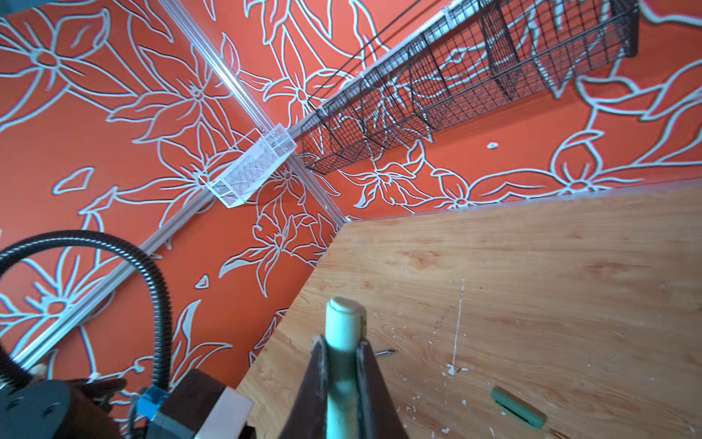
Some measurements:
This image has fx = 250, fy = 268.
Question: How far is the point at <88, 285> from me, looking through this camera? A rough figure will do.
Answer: ~56 centimetres

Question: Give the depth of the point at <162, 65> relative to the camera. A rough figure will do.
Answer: ~69 centimetres

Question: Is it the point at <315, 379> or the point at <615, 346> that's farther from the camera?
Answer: the point at <615, 346>

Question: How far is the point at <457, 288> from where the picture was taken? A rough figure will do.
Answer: ~50 centimetres

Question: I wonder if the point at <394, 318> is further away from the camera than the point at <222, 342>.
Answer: nope

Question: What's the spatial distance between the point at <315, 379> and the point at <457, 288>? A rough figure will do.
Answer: ~50 centimetres

